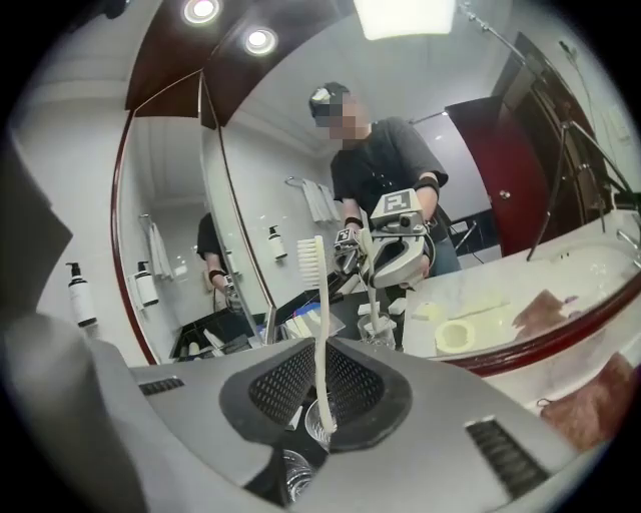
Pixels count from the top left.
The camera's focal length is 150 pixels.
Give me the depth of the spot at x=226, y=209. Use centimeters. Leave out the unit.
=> 63.2
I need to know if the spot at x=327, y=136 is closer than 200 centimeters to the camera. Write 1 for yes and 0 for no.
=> 1
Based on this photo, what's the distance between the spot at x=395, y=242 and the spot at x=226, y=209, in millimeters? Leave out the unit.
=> 730
